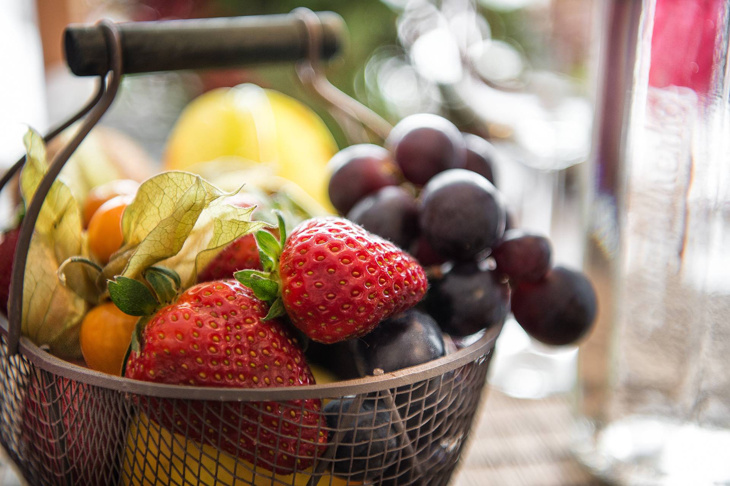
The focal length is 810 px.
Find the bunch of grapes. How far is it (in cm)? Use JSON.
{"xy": [458, 232], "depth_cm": 20.3}
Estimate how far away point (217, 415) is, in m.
0.161
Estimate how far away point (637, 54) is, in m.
0.235
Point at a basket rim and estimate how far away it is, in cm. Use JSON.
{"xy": [263, 392], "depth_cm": 16.0}
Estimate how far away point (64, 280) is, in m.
0.190
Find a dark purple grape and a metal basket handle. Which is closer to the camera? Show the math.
Dark purple grape: at (398, 343), depth: about 18.2 cm
Metal basket handle: at (199, 42), depth: about 21.9 cm
Compare the depths: 18.2 < 21.9
Answer: dark purple grape
